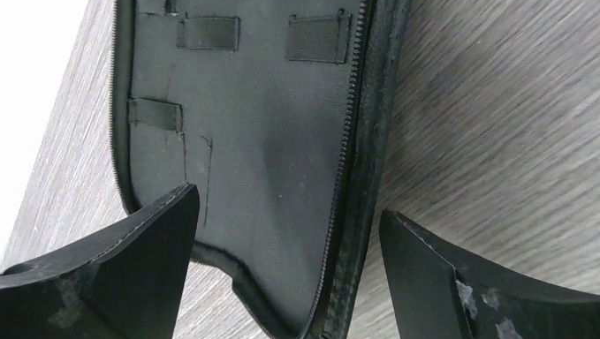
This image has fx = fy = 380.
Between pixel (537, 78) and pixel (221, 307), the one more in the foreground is pixel (537, 78).
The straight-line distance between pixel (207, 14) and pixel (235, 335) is 191 mm.
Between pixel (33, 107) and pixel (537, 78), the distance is 410 mm.
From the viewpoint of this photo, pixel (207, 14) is 199 mm away.
